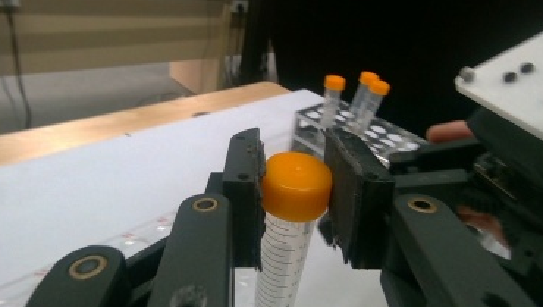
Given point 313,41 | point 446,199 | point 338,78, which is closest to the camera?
point 446,199

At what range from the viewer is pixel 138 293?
0.200ft

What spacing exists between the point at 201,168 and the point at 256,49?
4.160 feet

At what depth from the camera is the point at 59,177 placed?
1.080 feet

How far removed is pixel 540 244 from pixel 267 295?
116mm

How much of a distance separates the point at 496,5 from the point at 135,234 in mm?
1050

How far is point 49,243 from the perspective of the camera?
26.1 cm

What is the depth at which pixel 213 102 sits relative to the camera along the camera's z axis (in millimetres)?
598

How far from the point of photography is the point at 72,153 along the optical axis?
366 millimetres

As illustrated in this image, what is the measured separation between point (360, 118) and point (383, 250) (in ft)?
1.171

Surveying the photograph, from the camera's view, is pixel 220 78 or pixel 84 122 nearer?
pixel 84 122

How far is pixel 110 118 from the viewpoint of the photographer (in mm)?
483

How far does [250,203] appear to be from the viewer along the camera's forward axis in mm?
80

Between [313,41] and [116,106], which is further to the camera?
[116,106]

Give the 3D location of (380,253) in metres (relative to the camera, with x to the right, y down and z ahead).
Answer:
(0.028, 0.026, 0.083)

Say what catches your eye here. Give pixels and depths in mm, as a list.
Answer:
- orange-capped tube (294, 188): 93 mm

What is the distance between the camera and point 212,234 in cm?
6.2

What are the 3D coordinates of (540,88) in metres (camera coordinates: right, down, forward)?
(0.106, -0.026, 0.129)
